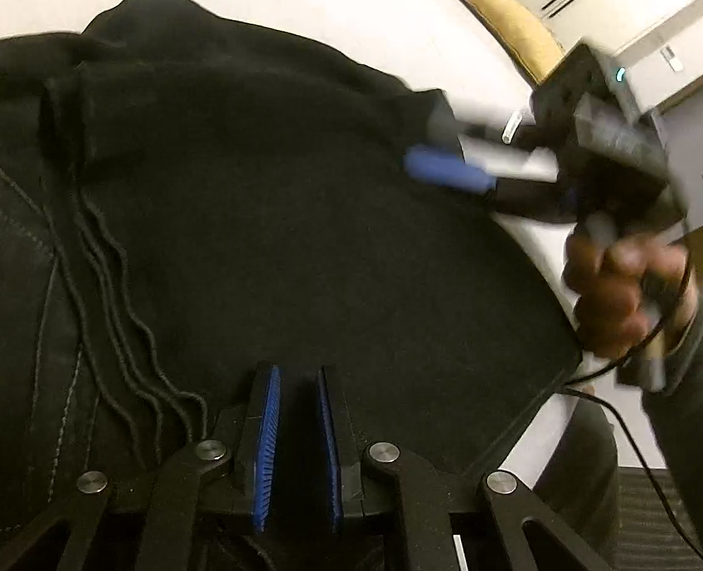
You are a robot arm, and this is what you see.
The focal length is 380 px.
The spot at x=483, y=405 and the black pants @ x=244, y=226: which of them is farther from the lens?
The farther one is the spot at x=483, y=405.

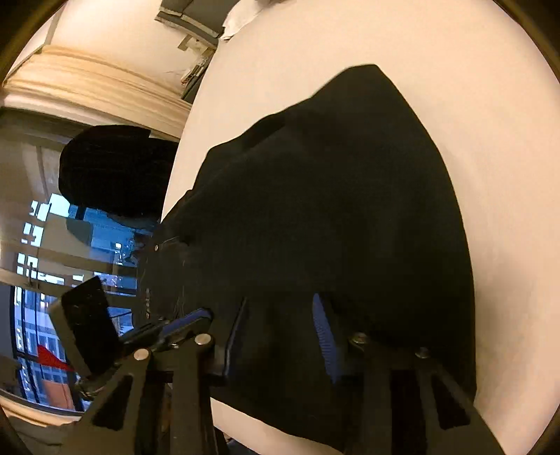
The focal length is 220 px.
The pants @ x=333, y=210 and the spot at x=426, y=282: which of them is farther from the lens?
The farther one is the pants @ x=333, y=210.

